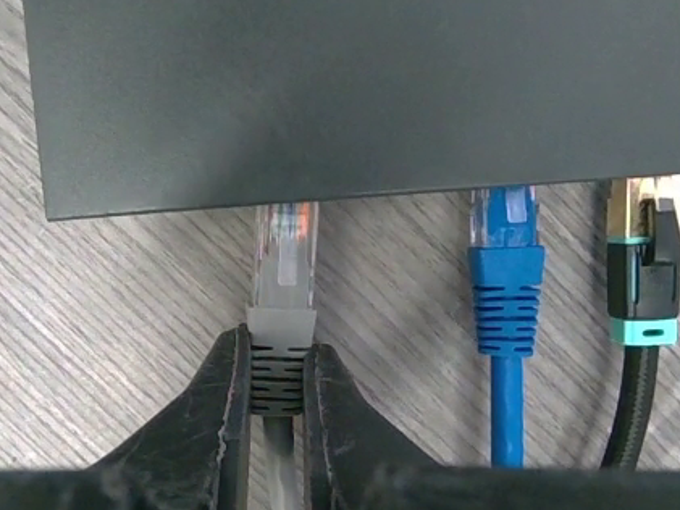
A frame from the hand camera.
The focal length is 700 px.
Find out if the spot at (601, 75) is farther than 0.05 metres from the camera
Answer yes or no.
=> Yes
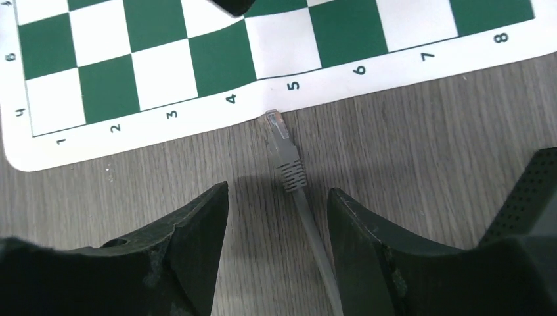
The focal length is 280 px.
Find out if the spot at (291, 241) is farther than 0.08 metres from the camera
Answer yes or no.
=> Yes
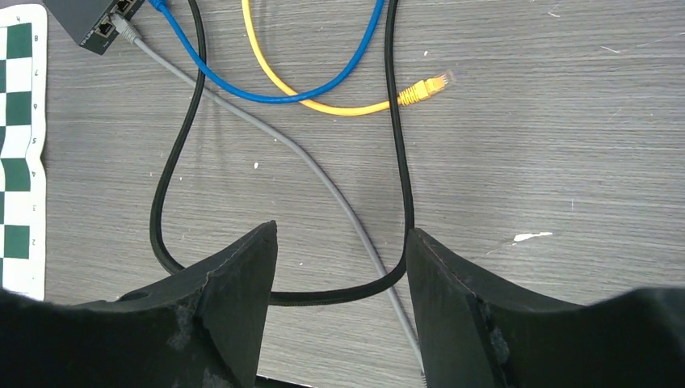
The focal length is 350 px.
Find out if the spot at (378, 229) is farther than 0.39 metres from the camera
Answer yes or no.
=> No
